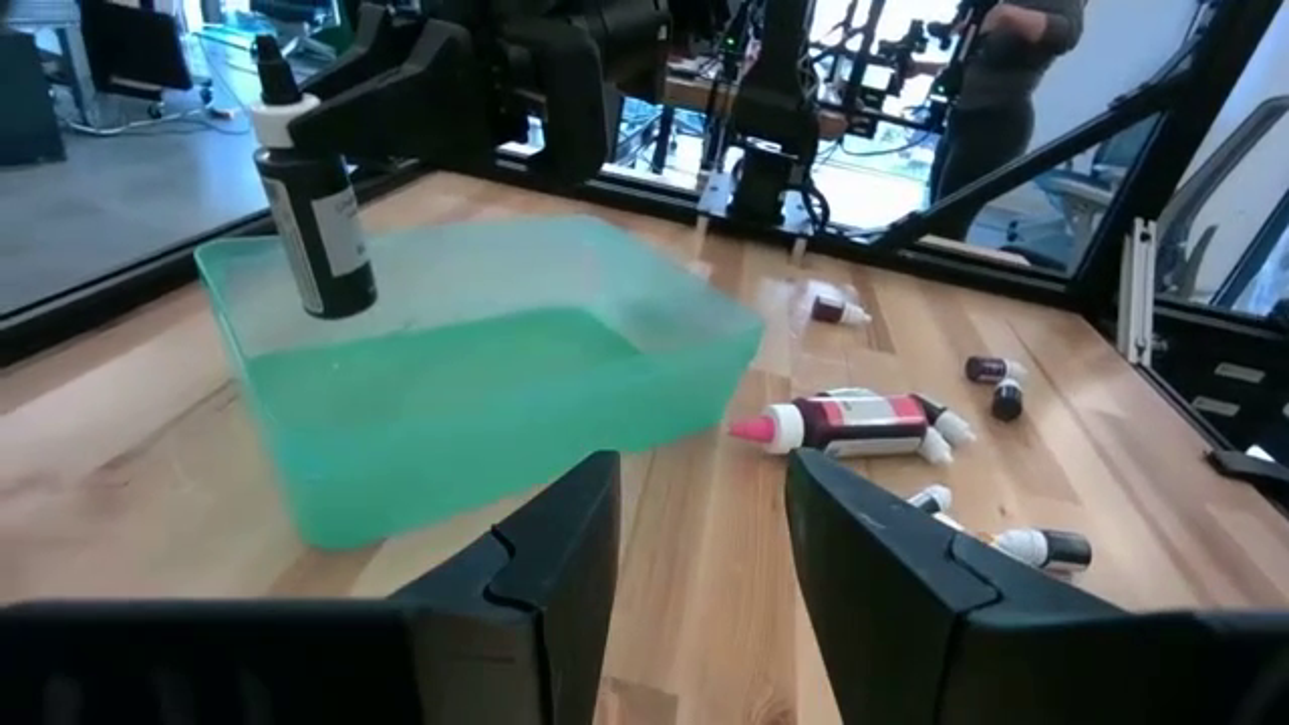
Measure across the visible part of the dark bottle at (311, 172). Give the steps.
Actual size ≈ 3.3 cm
Edge pixels: (265, 188), (344, 162)
Size in pixels = √((344 − 265)² + (188 − 162)²) = 83 px
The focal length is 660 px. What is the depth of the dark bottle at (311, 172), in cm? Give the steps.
Depth = focal length × actual size / size in pixels = 660 × 3.3 / 83 = 26.2 cm
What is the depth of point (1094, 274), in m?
0.674
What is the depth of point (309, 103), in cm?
26.5
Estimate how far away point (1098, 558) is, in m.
0.346
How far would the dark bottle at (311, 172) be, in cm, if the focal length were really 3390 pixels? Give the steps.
Depth = focal length × actual size / size in pixels = 3390 × 3.3 / 83 = 134.8 cm
